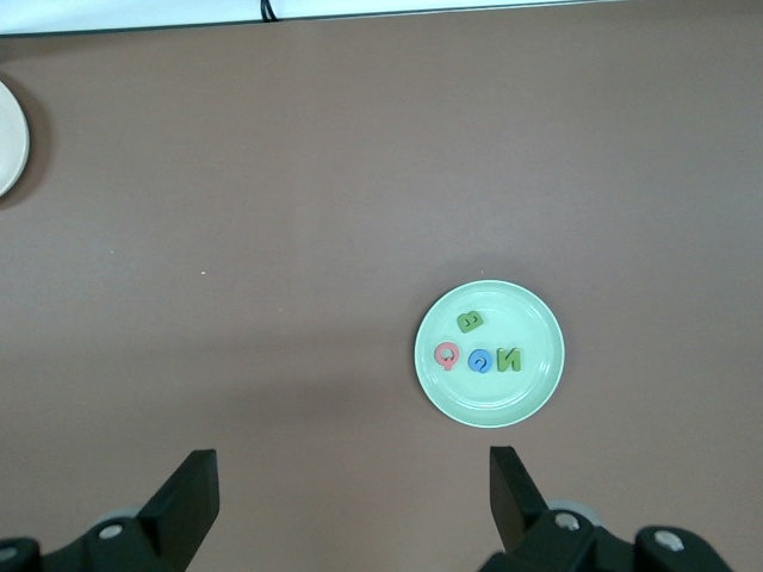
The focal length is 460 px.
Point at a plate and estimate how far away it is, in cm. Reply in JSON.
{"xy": [489, 358], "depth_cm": 62.6}
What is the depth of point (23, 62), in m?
0.64
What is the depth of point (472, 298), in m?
0.62
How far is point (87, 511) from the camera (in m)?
0.66
